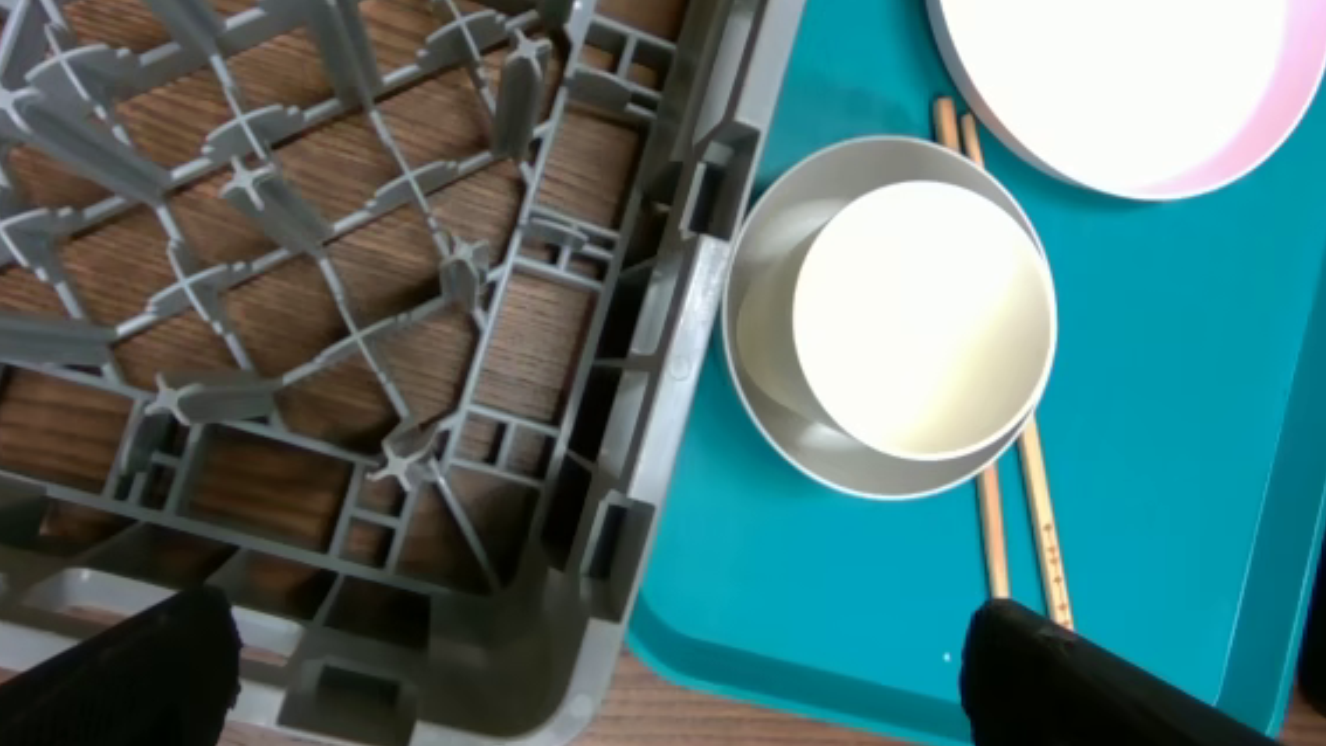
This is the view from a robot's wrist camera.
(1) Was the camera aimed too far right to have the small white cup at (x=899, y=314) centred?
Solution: no
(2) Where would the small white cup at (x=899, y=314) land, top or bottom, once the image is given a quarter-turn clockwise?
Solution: bottom
